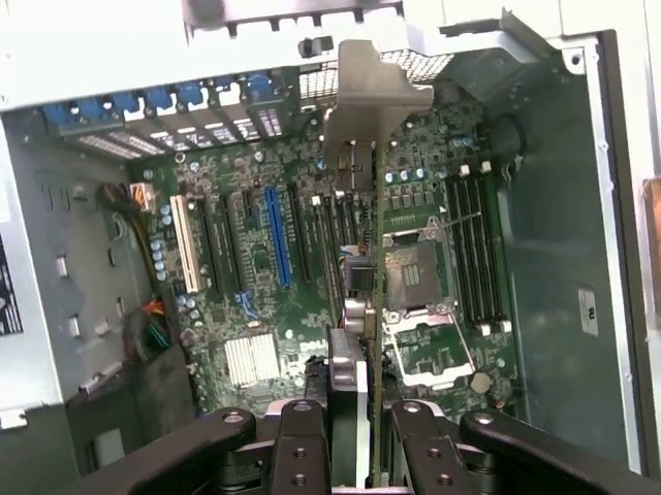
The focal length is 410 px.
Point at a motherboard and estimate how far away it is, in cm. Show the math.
Pixel: (262, 248)
Opposite edges: (173, 319), (500, 238)
Size in the image = √((500 − 173)² + (319 − 238)²) = 337 px
Physical size ≈ 31.0 cm
Depth = focal length × physical size ÷ size in the image = 410 × 31.0 ÷ 337 = 37.7 cm
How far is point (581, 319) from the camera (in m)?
0.276
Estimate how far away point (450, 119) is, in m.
0.373
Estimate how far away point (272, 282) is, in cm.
37.3
